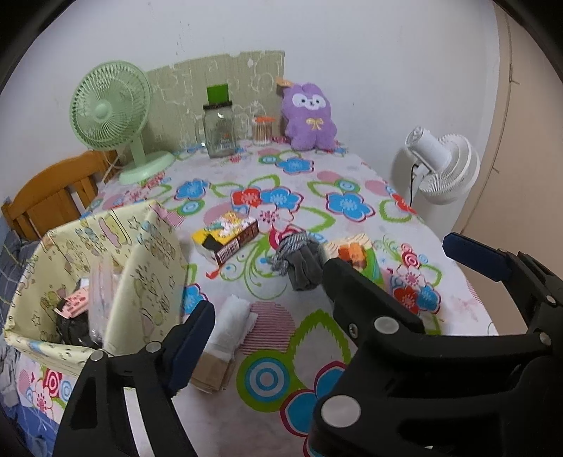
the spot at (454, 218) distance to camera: 1.01 metres.
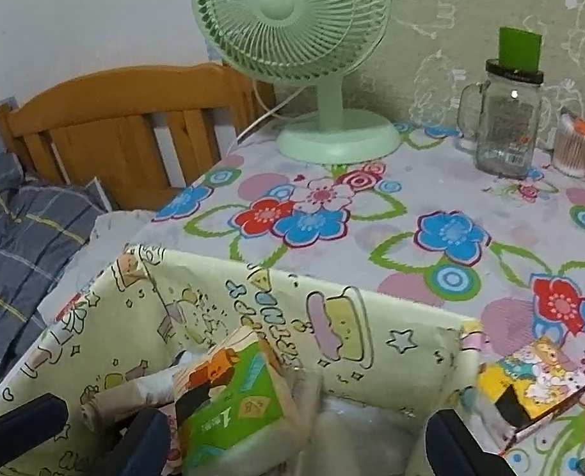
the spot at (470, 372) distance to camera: 0.13 metres.
